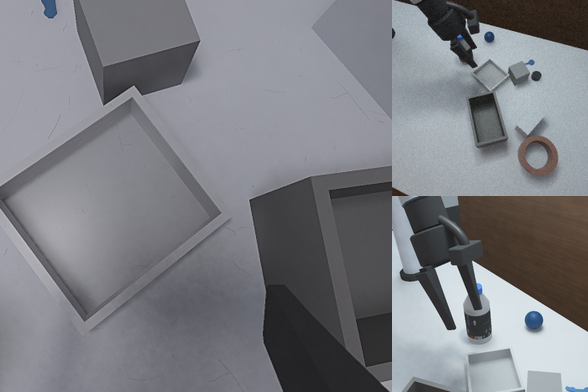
**I want to know how far point (62, 123) is from the camera.**
233 mm

**I want to know how far the block located at (135, 40) is from the camera.**
195 mm

**I want to know how far point (16, 213) is from the camera.**
216 mm

**I want to know how far point (263, 242) is from the camera.**
240 mm

**I want to know how far point (333, 256) is from the camera.**
177 mm

**I want to know how far point (390, 82) is from the camera.**
266 mm

